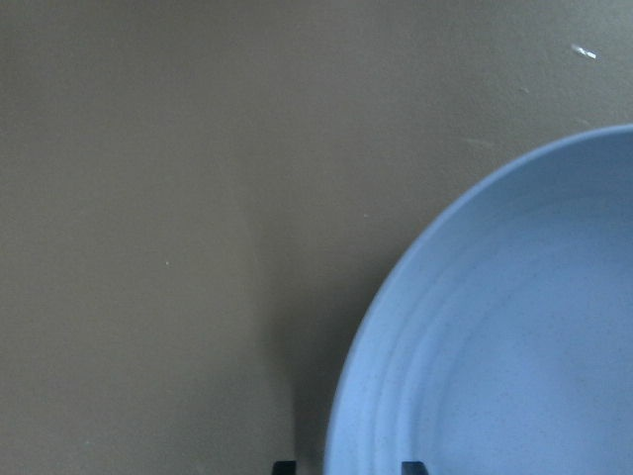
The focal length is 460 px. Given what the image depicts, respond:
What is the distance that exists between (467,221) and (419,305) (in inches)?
1.29

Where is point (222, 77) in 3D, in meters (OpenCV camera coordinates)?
(-0.034, -0.058, 0.165)

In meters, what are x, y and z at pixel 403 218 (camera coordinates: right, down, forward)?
(0.032, -0.008, 0.172)

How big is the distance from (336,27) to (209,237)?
0.090m

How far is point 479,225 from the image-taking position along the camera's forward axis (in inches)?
6.24

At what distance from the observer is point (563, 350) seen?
0.168 meters

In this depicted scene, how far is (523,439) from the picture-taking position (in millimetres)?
164

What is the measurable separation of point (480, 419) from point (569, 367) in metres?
0.038

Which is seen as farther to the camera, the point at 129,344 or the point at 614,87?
the point at 614,87

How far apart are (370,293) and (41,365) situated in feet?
0.386

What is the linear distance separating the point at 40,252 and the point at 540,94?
0.194m

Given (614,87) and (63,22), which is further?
(614,87)

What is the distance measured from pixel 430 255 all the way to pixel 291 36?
0.308 ft

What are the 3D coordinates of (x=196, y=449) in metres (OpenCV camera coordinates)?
(-0.043, 0.074, 0.163)

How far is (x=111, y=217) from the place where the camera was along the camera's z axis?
0.160 metres

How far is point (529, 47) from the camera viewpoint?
17.9cm

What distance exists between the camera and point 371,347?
149mm

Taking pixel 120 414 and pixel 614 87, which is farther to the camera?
pixel 614 87

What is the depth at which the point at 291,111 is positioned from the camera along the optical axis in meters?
0.168

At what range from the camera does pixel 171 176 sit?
0.534 ft

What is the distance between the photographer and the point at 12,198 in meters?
0.157
